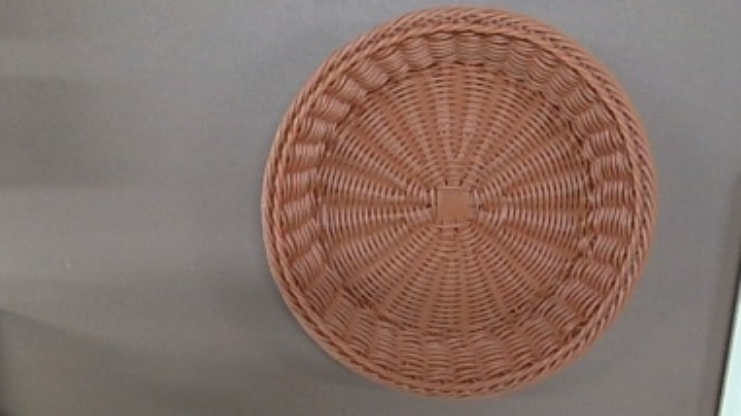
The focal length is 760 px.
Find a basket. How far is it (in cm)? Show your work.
Position in the image: (459, 191)
Endpoints: (263, 202), (654, 202)
Size in pixels = 654 − 263 = 391 px
Real size ≈ 29.1 cm
Distance = focal length × real size / size in pixels = 760 × 29.1 / 391 = 56.6 cm
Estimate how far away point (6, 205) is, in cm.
62.2
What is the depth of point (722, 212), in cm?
61.7
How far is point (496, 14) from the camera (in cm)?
53.5
